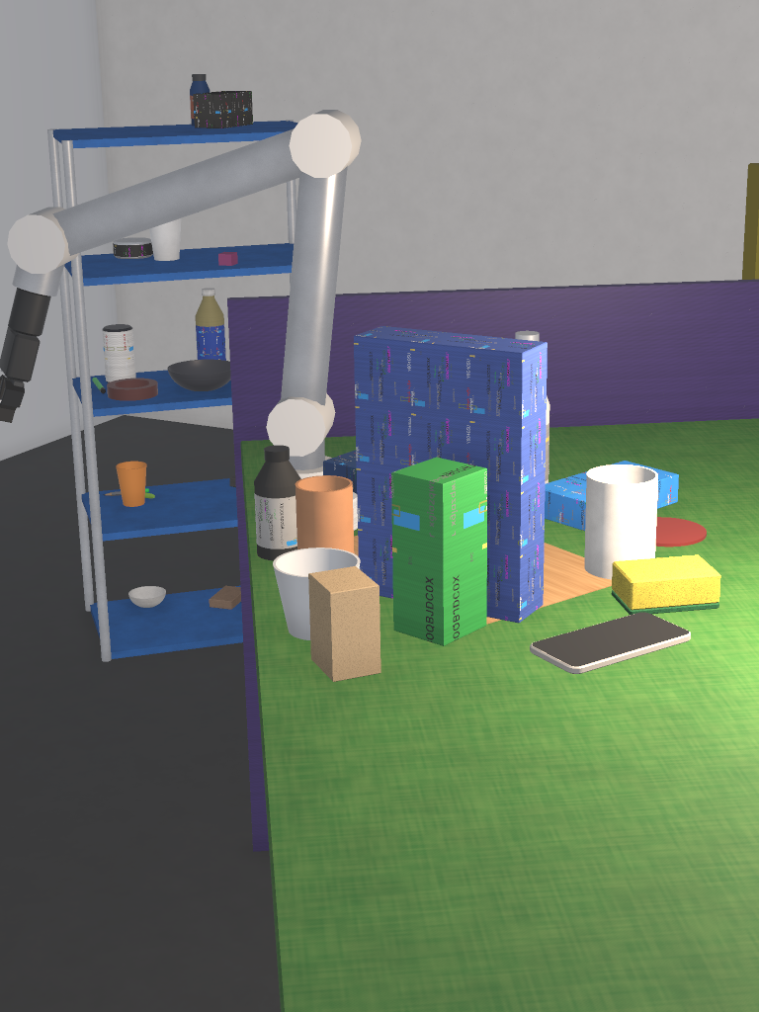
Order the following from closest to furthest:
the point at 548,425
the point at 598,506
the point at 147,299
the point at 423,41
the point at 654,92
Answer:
the point at 598,506, the point at 548,425, the point at 654,92, the point at 423,41, the point at 147,299

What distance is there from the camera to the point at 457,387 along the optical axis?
5.349 ft

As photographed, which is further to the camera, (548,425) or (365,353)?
(548,425)

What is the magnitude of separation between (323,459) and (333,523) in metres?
0.35

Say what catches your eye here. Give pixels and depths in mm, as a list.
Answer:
- bottle (276, 504): 1852 mm
- box (460, 423): 1640 mm

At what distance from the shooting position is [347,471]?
2.00 m

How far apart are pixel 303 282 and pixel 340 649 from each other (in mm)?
666

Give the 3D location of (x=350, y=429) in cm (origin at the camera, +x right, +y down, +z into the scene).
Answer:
(-4.5, -11.7, 240.4)

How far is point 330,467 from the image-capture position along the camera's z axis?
2019 millimetres

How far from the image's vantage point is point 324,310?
205.1cm

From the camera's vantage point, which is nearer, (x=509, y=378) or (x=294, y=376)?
(x=509, y=378)

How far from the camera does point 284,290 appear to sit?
4955 millimetres

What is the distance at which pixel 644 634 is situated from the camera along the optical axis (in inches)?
63.63

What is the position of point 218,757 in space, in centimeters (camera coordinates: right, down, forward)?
(-30.0, 47.0, 293.5)

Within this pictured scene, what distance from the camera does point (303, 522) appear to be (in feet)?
5.89

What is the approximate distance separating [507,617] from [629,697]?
0.22 m

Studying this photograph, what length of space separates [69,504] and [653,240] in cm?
179.2

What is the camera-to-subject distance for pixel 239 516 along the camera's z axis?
2.43 meters
